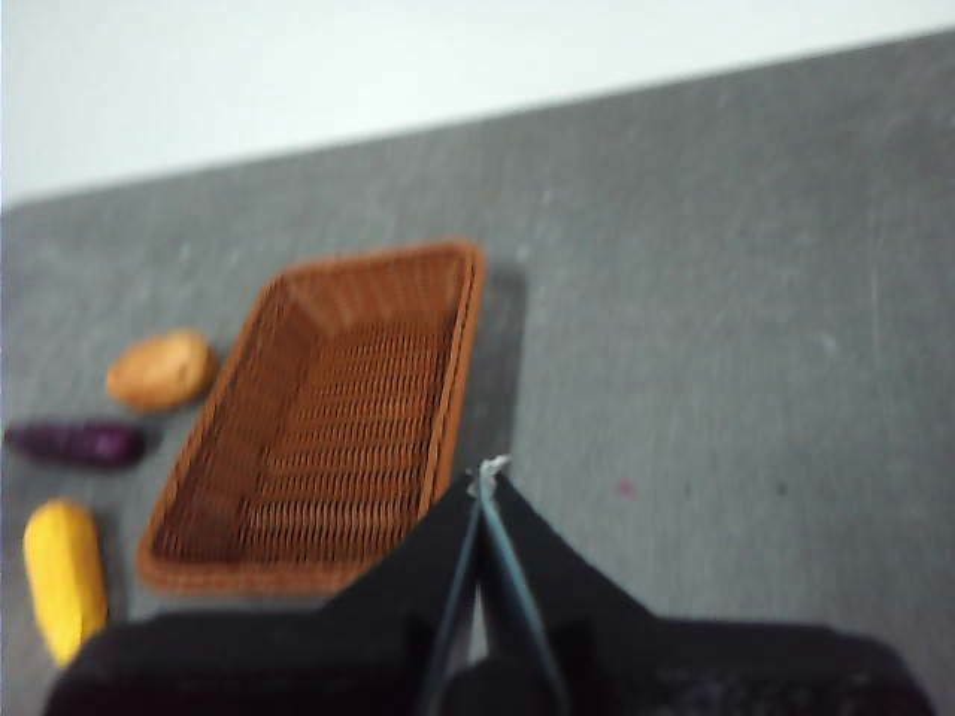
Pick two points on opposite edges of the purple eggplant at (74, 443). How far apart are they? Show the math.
True size ≈ 3.4 cm
Opposite edges: (74, 422), (74, 464)
Size in the image = 464 - 422 = 42 px
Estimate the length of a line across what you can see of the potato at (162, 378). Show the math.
True size ≈ 6.2 cm
Opposite edges: (149, 339), (172, 407)
Size in the image = √((172 - 149)² + (407 - 339)²) = 72 px
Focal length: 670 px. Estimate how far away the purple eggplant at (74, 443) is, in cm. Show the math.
Depth = focal length · true size / size in the image = 670 · 3.4 / 42 = 54.2 cm
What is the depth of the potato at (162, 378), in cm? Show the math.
Depth = focal length · true size / size in the image = 670 · 6.2 / 72 = 57.7 cm
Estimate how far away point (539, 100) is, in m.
0.761
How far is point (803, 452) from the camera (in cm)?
40.5
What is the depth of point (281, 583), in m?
0.363
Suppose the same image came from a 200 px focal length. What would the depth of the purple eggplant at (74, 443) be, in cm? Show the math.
Depth = focal length · true size / size in the image = 200 · 3.4 / 42 = 16.2 cm
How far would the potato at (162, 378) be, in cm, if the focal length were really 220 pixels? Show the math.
Depth = focal length · true size / size in the image = 220 · 6.2 / 72 = 18.9 cm
